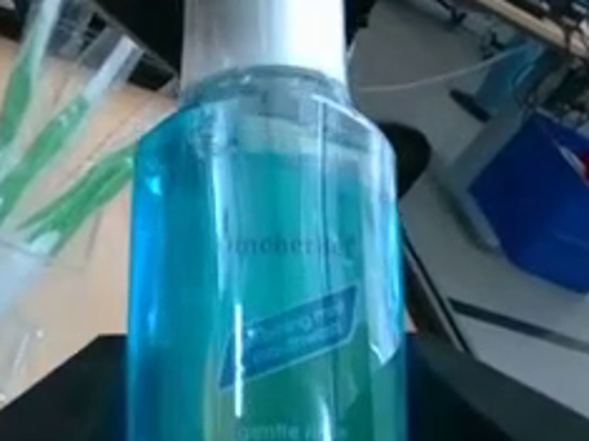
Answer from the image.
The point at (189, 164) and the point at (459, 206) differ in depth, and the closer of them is the point at (189, 164).
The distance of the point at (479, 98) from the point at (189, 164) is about 13.2 feet.
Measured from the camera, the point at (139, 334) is 0.3 feet away.
